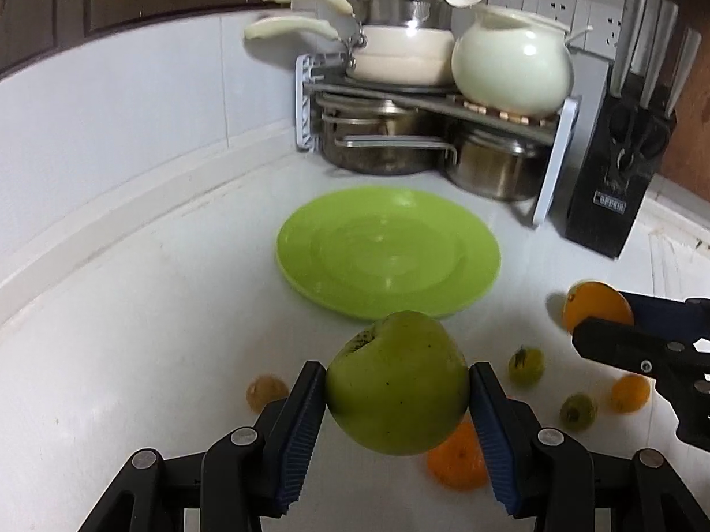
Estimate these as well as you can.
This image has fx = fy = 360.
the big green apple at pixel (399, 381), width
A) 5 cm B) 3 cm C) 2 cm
A

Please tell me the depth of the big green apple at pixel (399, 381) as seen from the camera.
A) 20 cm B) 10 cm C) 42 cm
B

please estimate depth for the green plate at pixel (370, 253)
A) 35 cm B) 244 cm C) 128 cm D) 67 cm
A

